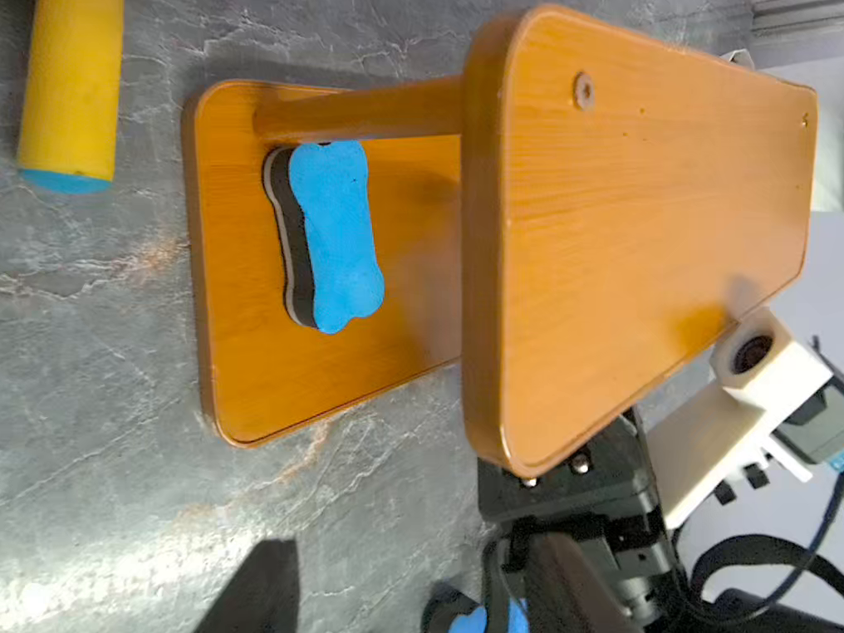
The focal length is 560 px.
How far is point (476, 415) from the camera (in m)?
0.147
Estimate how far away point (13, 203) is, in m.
0.171
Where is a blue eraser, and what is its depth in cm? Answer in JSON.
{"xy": [316, 176], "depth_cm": 21.5}
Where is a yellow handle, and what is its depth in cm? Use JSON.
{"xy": [78, 23], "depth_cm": 16.1}
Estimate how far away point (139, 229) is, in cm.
19.8
